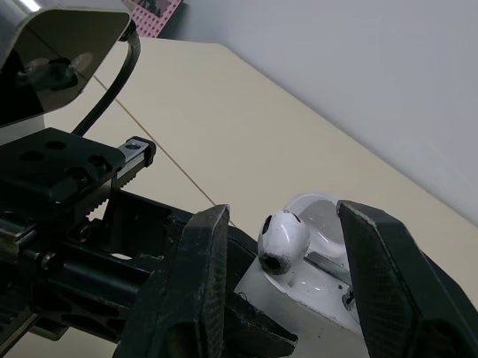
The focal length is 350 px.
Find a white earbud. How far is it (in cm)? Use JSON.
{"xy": [283, 242], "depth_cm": 10.0}
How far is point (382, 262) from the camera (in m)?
0.070
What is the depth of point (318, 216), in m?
0.117
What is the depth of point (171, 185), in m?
0.370
